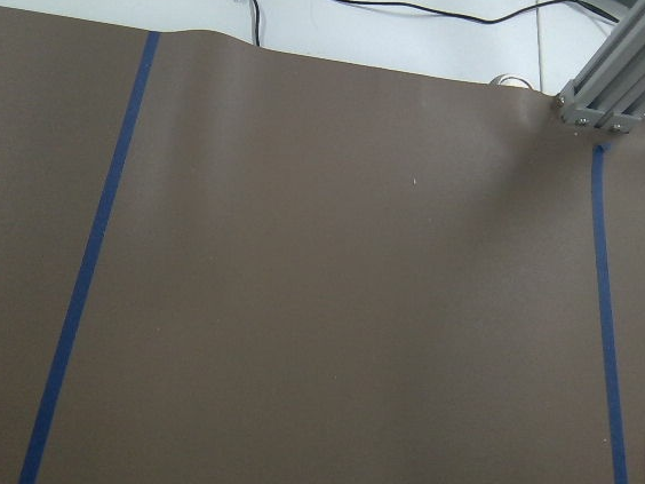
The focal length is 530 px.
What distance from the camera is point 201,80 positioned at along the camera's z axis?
1.499ft

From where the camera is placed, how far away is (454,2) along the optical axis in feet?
2.19

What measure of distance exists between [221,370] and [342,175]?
0.595ft

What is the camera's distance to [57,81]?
1.460 feet

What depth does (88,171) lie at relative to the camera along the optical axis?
0.42m

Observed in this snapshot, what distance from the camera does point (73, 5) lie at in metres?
0.61

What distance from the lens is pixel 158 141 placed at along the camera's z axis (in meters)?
0.43

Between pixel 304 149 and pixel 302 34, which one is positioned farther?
pixel 302 34

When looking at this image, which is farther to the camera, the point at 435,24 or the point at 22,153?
the point at 435,24

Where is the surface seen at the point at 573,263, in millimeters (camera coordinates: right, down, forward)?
(205, 18, 428)

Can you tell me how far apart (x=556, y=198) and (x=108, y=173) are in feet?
1.21

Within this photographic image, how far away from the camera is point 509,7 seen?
26.46 inches

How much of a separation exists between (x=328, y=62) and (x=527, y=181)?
0.20 metres

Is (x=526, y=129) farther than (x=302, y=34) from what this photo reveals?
No

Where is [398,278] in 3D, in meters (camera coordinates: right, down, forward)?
(0.059, 0.028, 0.410)

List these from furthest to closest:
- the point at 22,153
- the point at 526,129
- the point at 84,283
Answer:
the point at 526,129 > the point at 22,153 > the point at 84,283

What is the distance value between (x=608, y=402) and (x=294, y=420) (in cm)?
23.6

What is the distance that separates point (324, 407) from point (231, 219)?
15.9 centimetres

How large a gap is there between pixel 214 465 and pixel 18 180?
25.8 centimetres

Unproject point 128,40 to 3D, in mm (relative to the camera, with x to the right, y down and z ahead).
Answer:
(-167, -174, 467)

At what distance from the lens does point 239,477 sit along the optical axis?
13.67 inches

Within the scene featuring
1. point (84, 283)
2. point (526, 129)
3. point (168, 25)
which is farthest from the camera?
point (168, 25)

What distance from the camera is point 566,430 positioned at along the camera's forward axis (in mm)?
378
